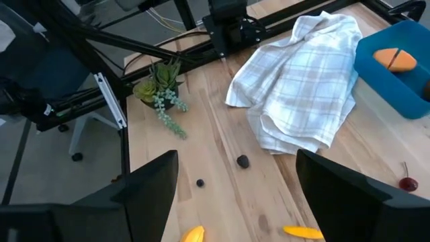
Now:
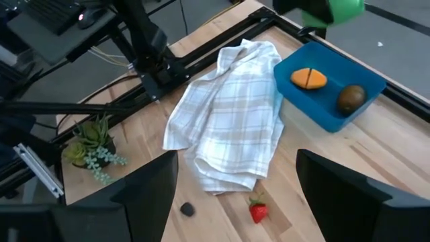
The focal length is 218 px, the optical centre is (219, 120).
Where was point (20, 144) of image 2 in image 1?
[100, 73]
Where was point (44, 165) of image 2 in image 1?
[115, 97]
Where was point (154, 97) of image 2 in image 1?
[222, 54]
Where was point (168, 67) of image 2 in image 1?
[241, 28]
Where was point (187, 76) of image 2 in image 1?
[257, 40]
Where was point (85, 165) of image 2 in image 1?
[153, 102]
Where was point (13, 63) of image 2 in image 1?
[77, 13]
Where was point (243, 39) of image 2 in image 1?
[323, 11]
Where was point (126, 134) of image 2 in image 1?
[189, 85]
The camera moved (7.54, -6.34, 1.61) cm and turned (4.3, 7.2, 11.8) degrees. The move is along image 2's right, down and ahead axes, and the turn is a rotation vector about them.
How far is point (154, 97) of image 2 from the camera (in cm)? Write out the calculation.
Match in image 1: (222, 54)
Lens distortion: small
Without the rotation = (222, 54) rotated by (-4.3, -7.2, -11.8) degrees = (183, 74)
Disparity in x = 183 - 154 = 29 px
Pixels from centre = 183 - 219 = -36 px
Depth = (focal length · move right - pixels from centre · move ahead) / disparity = (218 · 7.54 - (-36) · 1.61) / 29 = (1643.72 - (-57.96)) / 29 = 1701.68 / 29 = 58.7 cm
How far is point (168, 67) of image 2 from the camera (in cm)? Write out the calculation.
Match in image 1: (241, 28)
Lens distortion: small
Without the rotation = (241, 28) rotated by (-4.3, -7.2, -11.8) degrees = (196, 47)
Disparity in x = 196 - 168 = 28 px
Pixels from centre = 196 - 219 = -23 px
Depth = (focal length · move right - pixels from centre · move ahead) / disparity = (218 · 7.54 - (-23) · 1.61) / 28 = (1643.72 - (-37.03)) / 28 = 1680.75 / 28 = 60.0 cm
